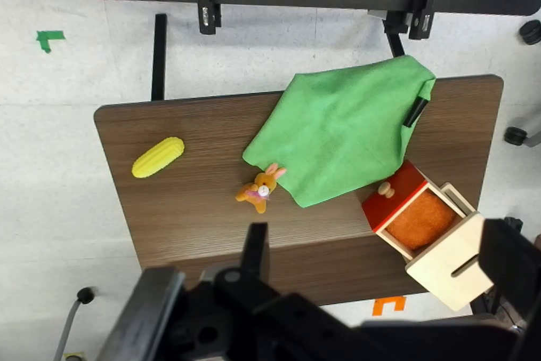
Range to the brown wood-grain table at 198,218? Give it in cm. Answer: 67.0 cm
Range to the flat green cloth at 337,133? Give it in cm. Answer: 60.9 cm
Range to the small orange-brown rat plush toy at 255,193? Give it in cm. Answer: 63.4 cm
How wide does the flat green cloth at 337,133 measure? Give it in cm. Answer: 21.4 cm
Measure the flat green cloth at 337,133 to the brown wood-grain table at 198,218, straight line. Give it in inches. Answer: 10.9 in
